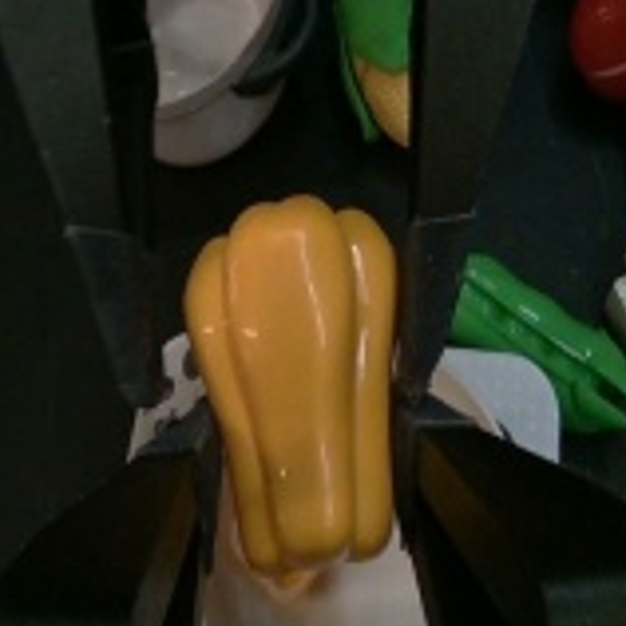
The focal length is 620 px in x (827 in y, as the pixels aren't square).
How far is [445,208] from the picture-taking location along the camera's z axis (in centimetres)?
12.5

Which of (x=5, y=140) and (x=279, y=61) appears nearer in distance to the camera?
(x=279, y=61)

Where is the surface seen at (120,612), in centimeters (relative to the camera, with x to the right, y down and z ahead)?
(-2.2, 2.6, 7.0)

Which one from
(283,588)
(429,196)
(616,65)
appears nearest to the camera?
(429,196)

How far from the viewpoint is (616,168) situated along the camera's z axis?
0.300 metres

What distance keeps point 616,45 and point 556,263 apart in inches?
3.07

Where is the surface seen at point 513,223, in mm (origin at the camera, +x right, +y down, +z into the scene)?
(93, -31, 298)

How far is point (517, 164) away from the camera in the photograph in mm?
308

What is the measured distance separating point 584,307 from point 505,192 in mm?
55

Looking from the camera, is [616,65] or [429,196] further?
[616,65]

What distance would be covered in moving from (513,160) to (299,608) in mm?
188

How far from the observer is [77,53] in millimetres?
116

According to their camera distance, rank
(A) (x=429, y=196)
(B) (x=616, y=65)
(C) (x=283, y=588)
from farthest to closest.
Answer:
(B) (x=616, y=65) > (C) (x=283, y=588) > (A) (x=429, y=196)

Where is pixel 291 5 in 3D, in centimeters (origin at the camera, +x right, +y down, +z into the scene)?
(-1.1, -11.0, 30.0)

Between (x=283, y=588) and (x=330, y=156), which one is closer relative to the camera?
(x=283, y=588)

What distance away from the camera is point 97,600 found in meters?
0.071

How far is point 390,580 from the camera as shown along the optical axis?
9.28 inches

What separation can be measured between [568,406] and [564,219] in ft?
0.235

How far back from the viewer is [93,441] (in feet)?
0.954

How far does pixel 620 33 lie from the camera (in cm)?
28.8

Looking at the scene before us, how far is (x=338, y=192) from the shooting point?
1.030 feet

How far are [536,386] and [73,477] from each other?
0.210m

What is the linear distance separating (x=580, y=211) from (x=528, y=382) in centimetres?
7.4
